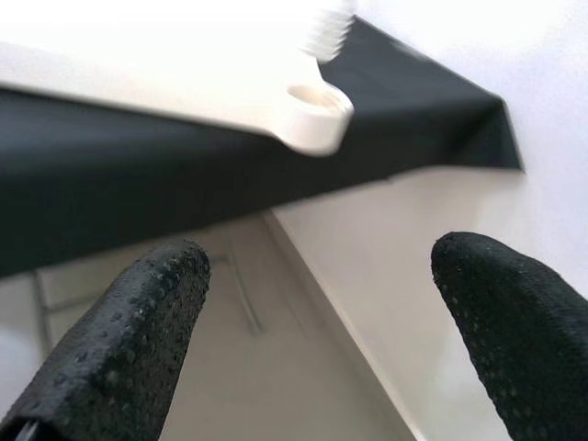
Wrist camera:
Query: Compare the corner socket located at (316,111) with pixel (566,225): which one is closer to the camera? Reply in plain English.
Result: The corner socket located at (316,111), by the look of it.
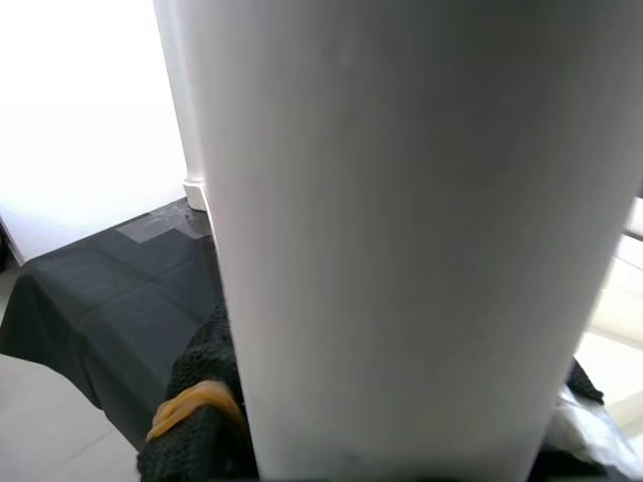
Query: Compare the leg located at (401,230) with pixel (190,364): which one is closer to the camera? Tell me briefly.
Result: The leg located at (401,230), by the look of it.
